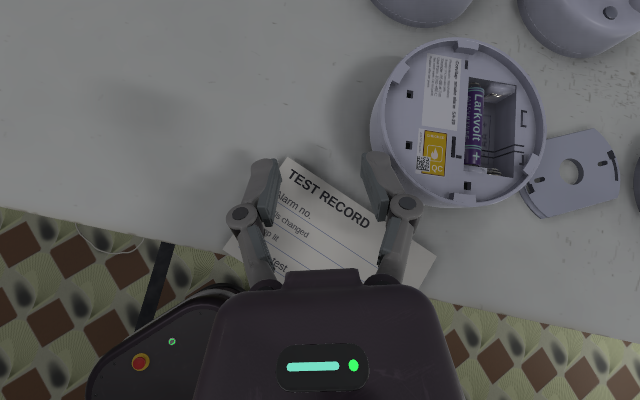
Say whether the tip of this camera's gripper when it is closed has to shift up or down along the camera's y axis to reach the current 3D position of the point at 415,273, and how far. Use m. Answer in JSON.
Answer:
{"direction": "down", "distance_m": 0.064}

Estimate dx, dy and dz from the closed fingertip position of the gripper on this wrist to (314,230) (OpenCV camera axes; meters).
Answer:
(-0.005, 0.033, 0.038)

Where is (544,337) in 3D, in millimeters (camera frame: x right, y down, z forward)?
(1025, 628, 1056)

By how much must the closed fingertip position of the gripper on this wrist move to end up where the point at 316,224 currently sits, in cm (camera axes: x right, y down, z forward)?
(-0.3, 2.9, 3.9)

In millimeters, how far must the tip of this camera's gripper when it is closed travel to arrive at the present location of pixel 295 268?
70

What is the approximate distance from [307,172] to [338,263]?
0.217 feet

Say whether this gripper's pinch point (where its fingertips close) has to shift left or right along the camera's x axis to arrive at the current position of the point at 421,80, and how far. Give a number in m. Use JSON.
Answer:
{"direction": "right", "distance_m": 0.060}

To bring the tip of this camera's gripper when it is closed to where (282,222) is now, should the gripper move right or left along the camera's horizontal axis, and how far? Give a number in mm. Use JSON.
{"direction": "left", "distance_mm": 26}

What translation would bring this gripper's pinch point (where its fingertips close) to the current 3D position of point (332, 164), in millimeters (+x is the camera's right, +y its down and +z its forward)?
(8, -14, 52)

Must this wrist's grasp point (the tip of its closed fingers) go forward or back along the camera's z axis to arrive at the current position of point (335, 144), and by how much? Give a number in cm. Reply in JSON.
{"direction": "forward", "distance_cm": 5.4}

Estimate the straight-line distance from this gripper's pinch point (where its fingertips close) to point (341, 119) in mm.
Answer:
76

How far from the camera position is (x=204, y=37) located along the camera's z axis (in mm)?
172

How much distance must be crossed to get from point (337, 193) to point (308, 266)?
5.4 centimetres

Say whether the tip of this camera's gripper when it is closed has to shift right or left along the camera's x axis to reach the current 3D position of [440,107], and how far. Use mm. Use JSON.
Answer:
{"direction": "right", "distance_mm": 71}

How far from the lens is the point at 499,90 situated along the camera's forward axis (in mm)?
144

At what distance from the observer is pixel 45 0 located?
0.539 ft

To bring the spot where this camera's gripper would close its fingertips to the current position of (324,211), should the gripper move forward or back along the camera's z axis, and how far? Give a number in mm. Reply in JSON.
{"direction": "forward", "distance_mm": 40}

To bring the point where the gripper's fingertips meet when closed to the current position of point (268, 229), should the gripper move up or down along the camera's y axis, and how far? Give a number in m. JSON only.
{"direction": "down", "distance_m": 0.032}

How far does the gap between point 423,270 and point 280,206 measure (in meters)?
0.11

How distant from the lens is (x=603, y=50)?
0.19 meters
